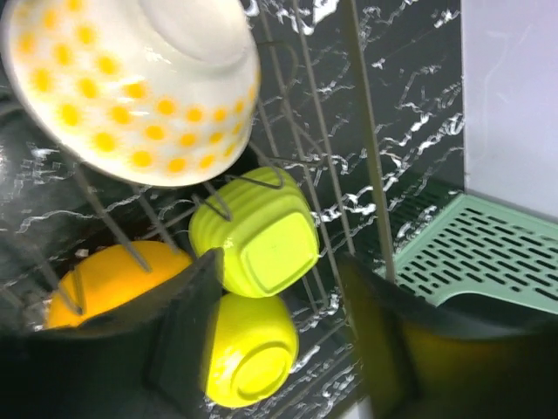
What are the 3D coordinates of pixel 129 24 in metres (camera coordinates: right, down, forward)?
(-0.057, -0.070, 0.125)

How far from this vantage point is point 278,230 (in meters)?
0.246

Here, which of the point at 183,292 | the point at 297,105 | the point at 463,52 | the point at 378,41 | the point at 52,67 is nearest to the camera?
the point at 183,292

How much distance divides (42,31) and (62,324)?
0.162 m

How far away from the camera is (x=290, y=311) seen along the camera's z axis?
0.397 meters

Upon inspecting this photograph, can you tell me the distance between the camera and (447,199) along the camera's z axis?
1.624ft

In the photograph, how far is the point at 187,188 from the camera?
0.274 m

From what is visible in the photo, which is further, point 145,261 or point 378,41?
point 378,41

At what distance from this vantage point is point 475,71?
398 mm

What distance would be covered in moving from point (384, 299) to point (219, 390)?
234 mm

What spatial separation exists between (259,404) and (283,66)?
1.292 ft

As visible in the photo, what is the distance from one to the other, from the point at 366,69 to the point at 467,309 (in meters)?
0.302

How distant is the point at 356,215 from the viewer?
1.304 ft

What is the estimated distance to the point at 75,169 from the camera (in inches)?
8.93

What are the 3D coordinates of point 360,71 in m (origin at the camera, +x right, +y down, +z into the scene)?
(0.075, -0.136, 0.326)

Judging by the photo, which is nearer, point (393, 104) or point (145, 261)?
point (145, 261)

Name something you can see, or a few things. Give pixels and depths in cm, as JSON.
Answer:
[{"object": "cream bowl", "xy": [131, 87], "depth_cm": 13.2}]

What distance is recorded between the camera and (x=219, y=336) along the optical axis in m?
0.276
